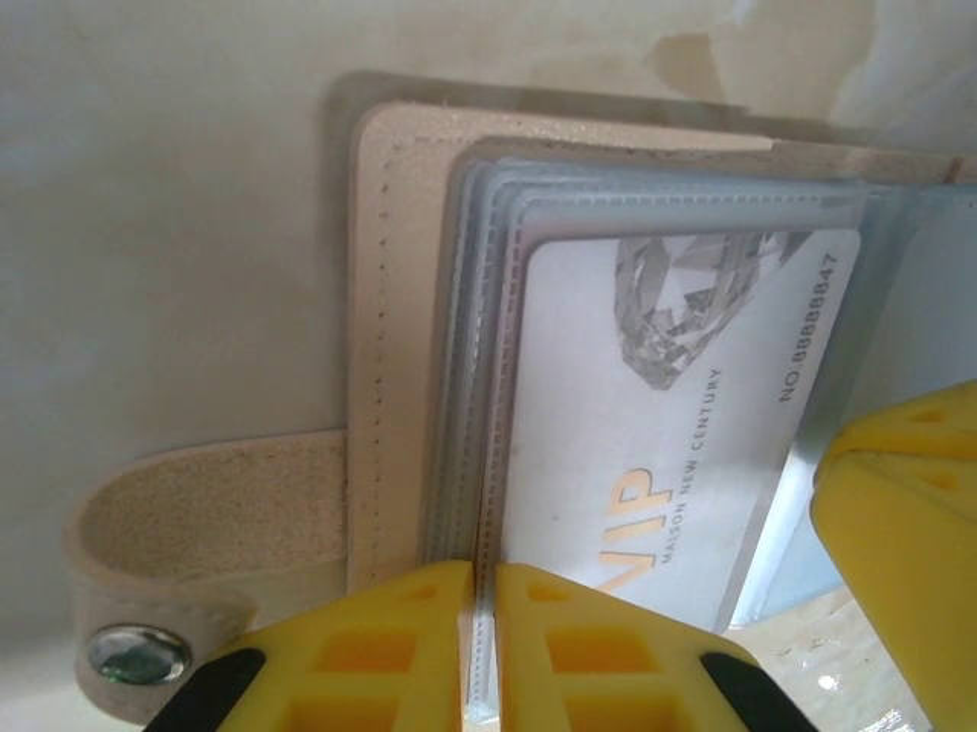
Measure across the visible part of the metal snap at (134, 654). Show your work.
Real size ~ 1.0 cm
Opposite edges: (86, 654), (191, 654)
Size in pixels = 191 - 86 = 105 px
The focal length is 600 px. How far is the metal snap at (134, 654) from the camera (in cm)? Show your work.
Distance from the camera = focal length * real size / size in pixels = 600 * 1.0 / 105 = 5.7 cm
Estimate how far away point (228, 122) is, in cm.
6.1
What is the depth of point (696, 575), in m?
0.12
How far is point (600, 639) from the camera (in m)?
0.07
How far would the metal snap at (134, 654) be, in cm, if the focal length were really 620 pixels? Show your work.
Distance from the camera = focal length * real size / size in pixels = 620 * 1.0 / 105 = 5.9 cm
